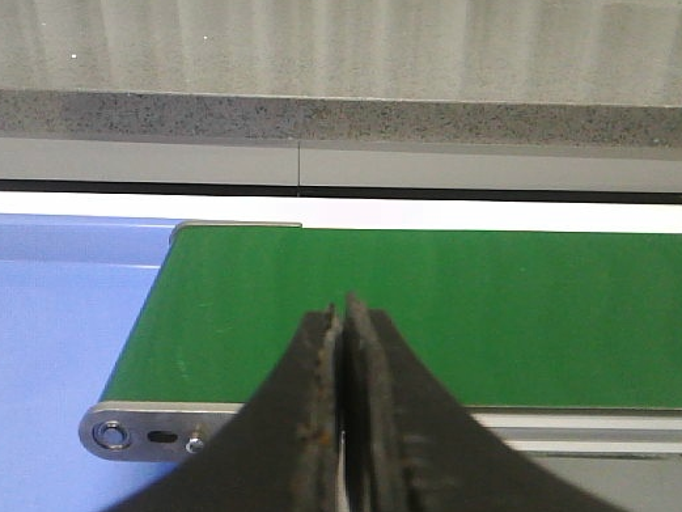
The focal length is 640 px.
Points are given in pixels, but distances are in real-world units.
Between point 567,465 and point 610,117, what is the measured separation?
14.25 inches

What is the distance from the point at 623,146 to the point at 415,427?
0.548 m

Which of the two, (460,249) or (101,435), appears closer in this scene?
(101,435)

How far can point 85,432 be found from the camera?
264 mm

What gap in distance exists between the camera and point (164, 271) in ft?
1.136

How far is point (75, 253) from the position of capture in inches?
18.62

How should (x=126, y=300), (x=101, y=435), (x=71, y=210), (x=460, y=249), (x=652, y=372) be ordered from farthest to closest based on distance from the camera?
(x=71, y=210)
(x=126, y=300)
(x=460, y=249)
(x=652, y=372)
(x=101, y=435)

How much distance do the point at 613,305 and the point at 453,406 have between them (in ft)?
0.900

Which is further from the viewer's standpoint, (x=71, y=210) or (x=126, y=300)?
(x=71, y=210)

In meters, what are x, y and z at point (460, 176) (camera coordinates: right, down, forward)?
(0.110, -0.074, 0.589)

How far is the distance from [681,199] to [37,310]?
0.551m

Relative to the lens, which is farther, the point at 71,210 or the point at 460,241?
the point at 71,210

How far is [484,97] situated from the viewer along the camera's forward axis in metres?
0.547

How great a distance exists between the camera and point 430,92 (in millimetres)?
558

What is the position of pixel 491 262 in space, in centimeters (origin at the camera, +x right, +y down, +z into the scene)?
(8.5, 0.4, 36.3)

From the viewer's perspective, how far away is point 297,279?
0.344 m

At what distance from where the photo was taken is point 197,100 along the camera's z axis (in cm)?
54.0

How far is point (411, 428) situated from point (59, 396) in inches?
13.12

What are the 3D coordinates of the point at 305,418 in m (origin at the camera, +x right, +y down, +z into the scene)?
(-0.004, 0.020, 0.082)

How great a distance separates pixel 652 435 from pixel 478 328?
0.083 metres

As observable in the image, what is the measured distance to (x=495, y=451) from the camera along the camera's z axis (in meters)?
0.074

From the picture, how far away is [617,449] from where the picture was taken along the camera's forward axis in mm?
271

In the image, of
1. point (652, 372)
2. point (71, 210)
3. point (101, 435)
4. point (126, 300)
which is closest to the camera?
point (101, 435)
